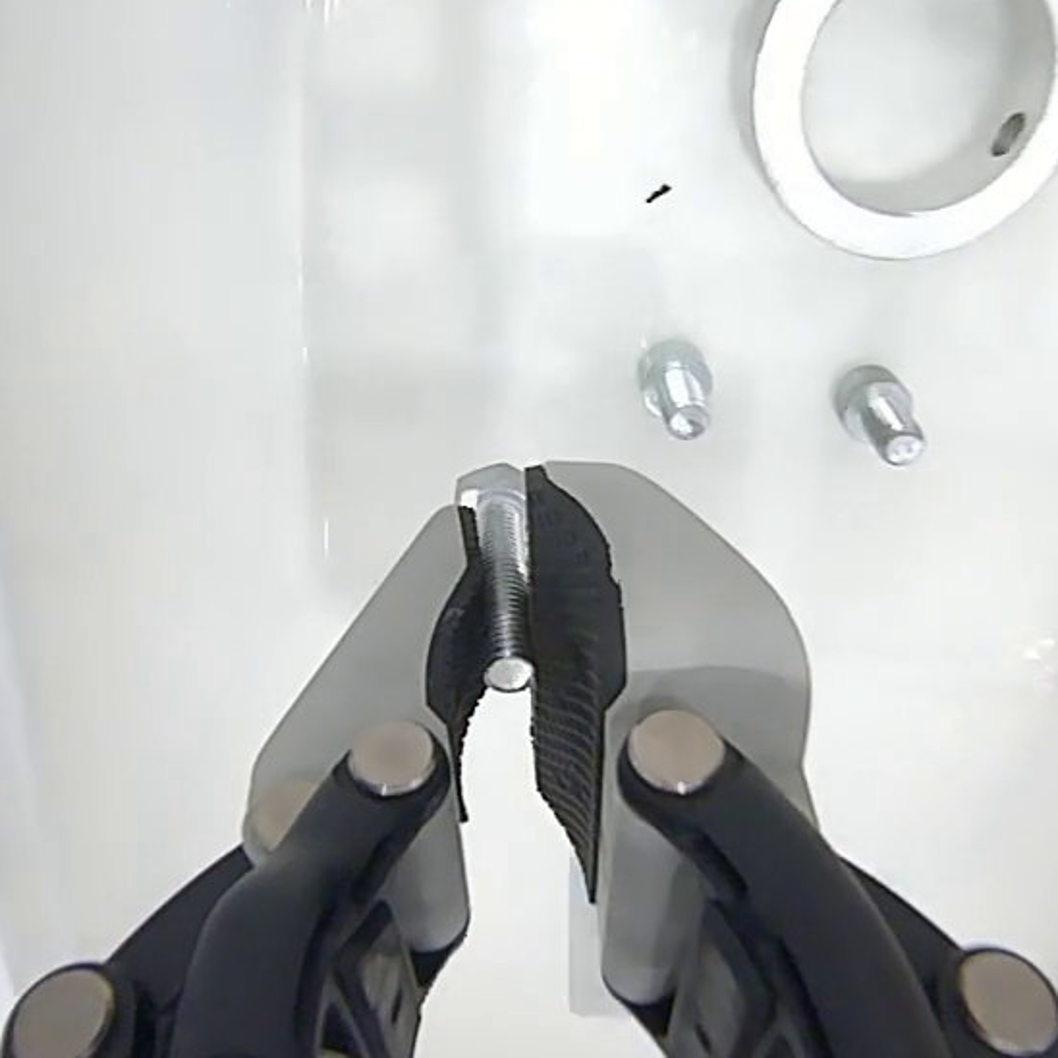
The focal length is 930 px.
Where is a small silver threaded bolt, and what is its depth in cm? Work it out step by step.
Position in the image: (499, 497)
Endpoints: (488, 468), (508, 691)
Span in the image = √((508 - 488)² + (691 - 468)²) = 224 px
True span ≈ 2.9 cm
Distance from the camera = focal length · true span / span in the image = 930 · 2.9 / 224 = 12.0 cm
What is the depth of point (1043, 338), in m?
0.166
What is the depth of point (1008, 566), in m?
0.194
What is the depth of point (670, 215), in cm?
15.3
